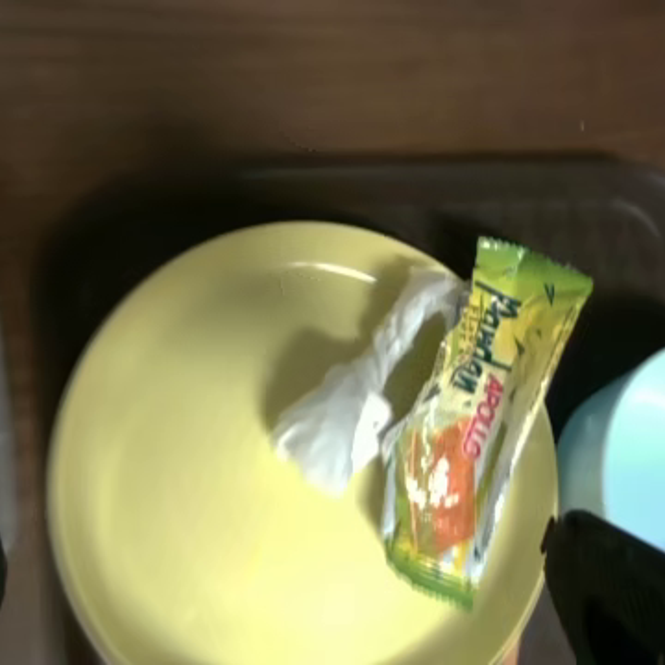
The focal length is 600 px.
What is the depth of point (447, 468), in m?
0.227
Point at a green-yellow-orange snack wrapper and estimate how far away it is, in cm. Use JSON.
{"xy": [460, 435], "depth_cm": 22.7}
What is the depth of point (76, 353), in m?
0.229
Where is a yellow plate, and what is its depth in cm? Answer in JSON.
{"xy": [222, 566], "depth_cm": 22.2}
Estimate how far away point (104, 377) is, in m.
0.214
